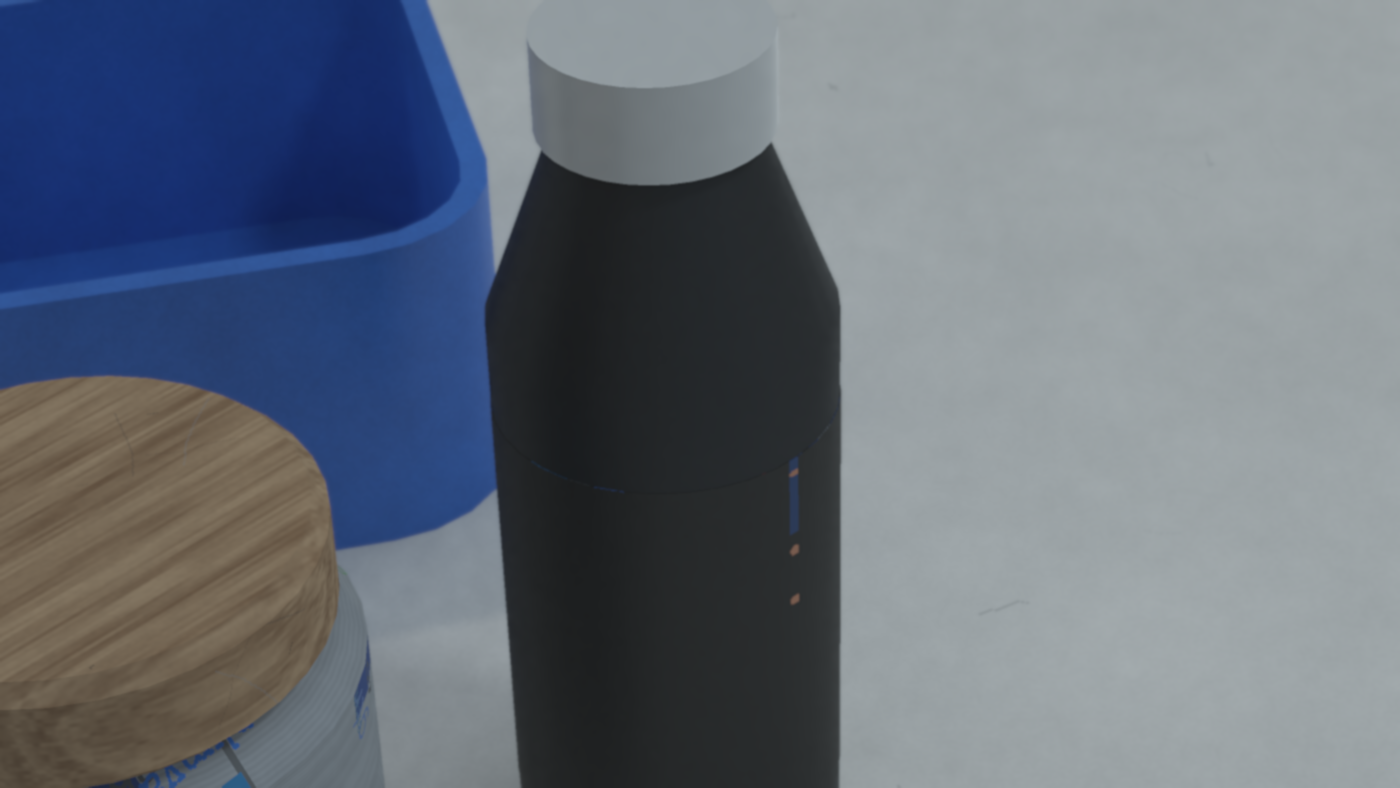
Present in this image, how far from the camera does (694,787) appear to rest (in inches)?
15.85

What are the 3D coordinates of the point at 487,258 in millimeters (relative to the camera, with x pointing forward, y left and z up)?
(485, 34, 22)

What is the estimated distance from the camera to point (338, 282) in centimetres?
46.5

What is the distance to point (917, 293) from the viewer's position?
1.810 ft

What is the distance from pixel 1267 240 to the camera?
1.848ft

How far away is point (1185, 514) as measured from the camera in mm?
496

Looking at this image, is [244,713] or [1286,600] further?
[1286,600]

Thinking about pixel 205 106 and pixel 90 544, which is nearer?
pixel 90 544

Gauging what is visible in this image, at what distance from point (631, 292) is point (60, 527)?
0.07 m

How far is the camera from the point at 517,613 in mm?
402

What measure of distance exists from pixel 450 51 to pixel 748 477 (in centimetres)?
27.3

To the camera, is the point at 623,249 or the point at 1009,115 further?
the point at 1009,115

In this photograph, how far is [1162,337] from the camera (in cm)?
53.8

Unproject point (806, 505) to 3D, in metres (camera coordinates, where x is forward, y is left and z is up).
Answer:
(0.387, -0.013, -0.014)

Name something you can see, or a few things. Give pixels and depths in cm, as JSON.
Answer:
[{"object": "bottle", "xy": [666, 414], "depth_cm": 36.8}]

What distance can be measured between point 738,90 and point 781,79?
0.26 meters

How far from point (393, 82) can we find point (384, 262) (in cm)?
9.0

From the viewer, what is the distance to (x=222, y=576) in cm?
32.4
